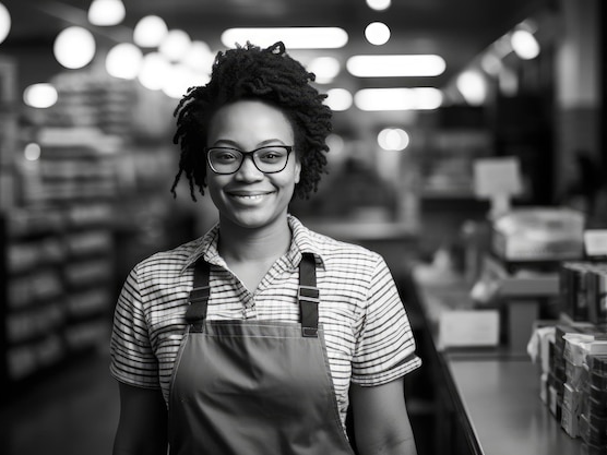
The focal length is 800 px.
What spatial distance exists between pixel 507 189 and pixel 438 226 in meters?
2.63

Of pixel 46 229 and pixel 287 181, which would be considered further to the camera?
pixel 46 229

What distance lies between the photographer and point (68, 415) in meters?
5.86

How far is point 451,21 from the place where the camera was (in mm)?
12458

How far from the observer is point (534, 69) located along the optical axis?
42.3 ft

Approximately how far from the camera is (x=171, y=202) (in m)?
12.3

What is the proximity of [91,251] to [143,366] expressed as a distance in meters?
6.44

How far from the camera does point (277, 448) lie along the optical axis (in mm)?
1899

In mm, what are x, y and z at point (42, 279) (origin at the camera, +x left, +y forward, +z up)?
(2307, 7109, -462)

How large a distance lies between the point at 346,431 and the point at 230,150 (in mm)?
787

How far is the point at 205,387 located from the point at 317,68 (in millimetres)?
12726

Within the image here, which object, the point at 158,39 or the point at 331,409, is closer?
the point at 331,409

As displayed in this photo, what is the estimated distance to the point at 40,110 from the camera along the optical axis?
12032 mm

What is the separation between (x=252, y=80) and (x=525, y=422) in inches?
49.3

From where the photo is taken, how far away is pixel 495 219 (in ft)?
12.8

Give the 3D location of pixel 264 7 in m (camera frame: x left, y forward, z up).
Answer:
(0.51, 10.57, 2.90)

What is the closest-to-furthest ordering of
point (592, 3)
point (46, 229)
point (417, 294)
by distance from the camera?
point (417, 294)
point (46, 229)
point (592, 3)

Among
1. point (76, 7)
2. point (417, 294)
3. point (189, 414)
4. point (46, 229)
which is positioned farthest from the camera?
point (76, 7)

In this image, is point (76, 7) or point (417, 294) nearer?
point (417, 294)

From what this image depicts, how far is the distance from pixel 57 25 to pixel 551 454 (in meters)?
11.4

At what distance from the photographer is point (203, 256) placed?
2.02 metres

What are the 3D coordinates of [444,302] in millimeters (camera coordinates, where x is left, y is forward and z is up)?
(-730, 4143, -389)

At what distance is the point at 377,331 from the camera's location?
78.2 inches
